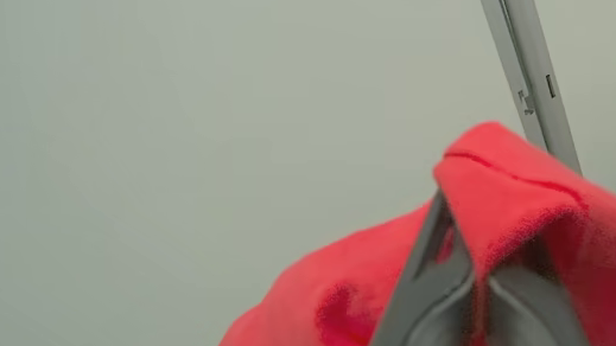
* **point <476, 59> or point <109, 100> in front:** point <109, 100>
* **point <387, 87> depth:** 26 inches
* **estimated depth of point <368, 213>:** 27 inches
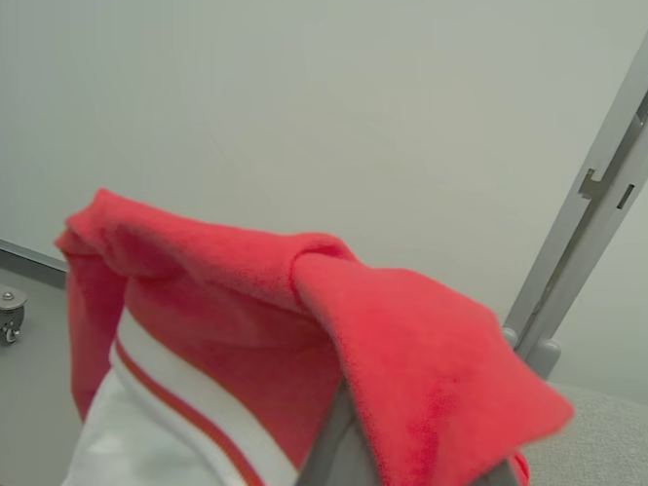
* **point <616, 439> or point <521, 68> in front:** point <616, 439>
* **point <34, 266> depth:** 38 inches
* **estimated depth of point <190, 67>:** 27 inches
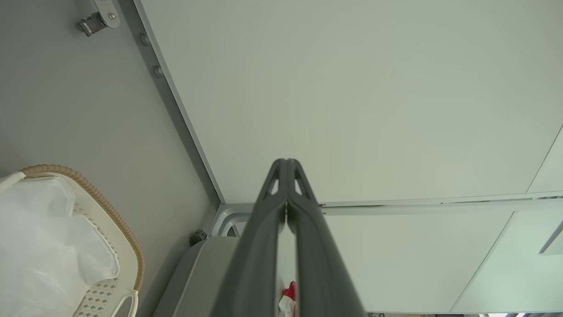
* **point <151, 139> or point <140, 308> in front:** point <140, 308>
* **point <429, 107> depth:** 25 inches
* **estimated depth of point <267, 103>:** 27 inches
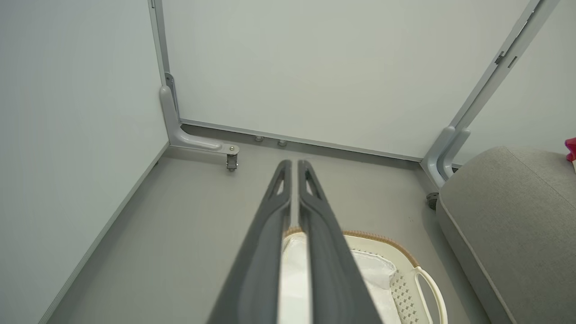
* **point <413, 128> or point <175, 185> in front:** point <175, 185>
* **point <237, 89> depth:** 28 inches
* **estimated depth of point <413, 199>:** 31 inches
